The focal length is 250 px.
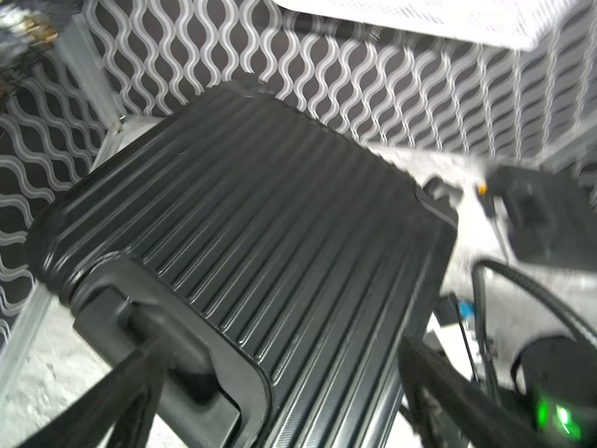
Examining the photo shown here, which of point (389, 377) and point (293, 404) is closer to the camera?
point (293, 404)

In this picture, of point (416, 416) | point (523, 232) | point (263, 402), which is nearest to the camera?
point (416, 416)

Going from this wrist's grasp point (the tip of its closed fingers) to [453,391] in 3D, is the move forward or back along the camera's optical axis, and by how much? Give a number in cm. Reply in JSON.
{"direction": "back", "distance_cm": 2.5}

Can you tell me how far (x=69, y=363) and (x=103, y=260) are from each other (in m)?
0.26

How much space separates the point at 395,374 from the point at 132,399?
9.20 inches

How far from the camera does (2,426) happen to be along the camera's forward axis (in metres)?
0.31

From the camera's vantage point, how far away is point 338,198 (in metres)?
0.29

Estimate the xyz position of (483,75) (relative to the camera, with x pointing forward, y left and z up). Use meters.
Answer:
(0.559, -0.402, 0.305)

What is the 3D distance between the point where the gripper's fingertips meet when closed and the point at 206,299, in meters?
0.15

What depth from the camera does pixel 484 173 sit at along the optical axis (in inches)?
27.70

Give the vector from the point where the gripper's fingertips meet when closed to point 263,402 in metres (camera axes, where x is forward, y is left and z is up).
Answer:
(0.112, 0.024, -0.090)

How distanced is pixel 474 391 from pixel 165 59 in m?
0.65

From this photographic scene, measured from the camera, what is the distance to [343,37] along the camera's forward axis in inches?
19.08

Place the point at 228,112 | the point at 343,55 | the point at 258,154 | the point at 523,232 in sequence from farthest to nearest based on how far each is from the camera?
the point at 523,232, the point at 343,55, the point at 228,112, the point at 258,154

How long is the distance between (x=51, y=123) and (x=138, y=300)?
0.44 m

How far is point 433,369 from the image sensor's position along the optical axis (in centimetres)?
8.0

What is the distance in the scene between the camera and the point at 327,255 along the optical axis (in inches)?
10.29

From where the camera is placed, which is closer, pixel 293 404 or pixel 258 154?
pixel 293 404

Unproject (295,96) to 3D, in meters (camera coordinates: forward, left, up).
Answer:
(0.577, 0.008, 0.279)

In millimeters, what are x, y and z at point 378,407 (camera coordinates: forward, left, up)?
(232, -70, -153)

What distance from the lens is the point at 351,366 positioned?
0.771ft

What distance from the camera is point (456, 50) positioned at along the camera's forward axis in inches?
20.37

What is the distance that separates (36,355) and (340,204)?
1.577 ft

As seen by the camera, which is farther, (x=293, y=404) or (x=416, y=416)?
(x=293, y=404)

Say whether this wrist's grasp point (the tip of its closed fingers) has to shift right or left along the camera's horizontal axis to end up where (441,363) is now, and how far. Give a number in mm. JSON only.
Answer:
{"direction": "right", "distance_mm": 49}

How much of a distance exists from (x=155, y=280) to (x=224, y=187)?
111 millimetres

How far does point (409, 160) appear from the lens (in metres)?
0.69
